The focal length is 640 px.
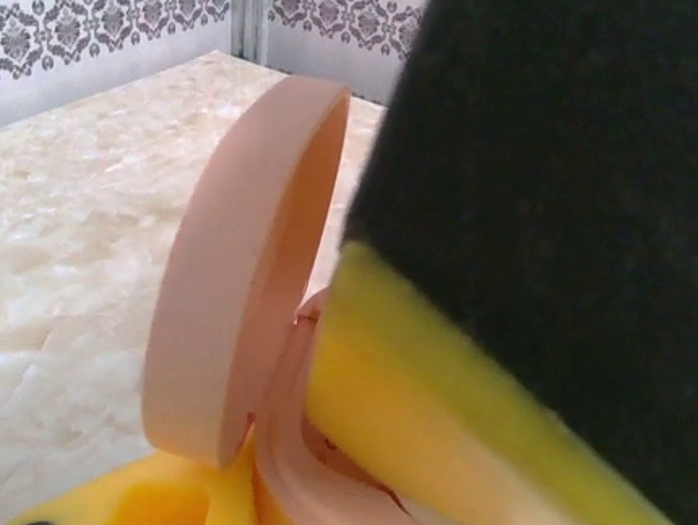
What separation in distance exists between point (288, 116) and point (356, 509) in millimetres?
43

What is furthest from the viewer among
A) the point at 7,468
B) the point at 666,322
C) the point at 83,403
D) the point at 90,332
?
the point at 90,332

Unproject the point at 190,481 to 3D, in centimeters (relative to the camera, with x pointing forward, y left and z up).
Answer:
(7.2, 1.7, -2.4)

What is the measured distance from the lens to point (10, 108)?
0.644 m

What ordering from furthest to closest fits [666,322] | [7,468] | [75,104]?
[75,104]
[7,468]
[666,322]

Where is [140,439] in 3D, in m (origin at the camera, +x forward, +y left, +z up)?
(0.363, 0.113, -0.096)

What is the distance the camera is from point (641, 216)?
0.031 metres

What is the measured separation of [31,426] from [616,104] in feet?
1.292

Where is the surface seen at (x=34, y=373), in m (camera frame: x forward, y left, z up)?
(0.394, 0.184, -0.064)

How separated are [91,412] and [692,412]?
0.385 m

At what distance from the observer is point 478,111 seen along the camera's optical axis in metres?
0.032

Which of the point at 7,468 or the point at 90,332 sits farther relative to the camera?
the point at 90,332

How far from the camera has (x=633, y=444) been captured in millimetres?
36

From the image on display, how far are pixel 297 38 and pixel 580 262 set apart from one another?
35.62 inches

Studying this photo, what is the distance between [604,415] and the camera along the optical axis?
3.6 cm

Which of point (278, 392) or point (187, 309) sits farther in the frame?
point (278, 392)

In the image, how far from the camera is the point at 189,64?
81.0cm

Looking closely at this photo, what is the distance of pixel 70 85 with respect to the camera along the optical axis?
0.694 m

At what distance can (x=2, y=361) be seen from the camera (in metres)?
0.398

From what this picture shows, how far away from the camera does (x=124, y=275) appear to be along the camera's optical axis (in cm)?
47.3

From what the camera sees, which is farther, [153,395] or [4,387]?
[4,387]

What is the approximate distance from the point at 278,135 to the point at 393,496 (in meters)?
0.041
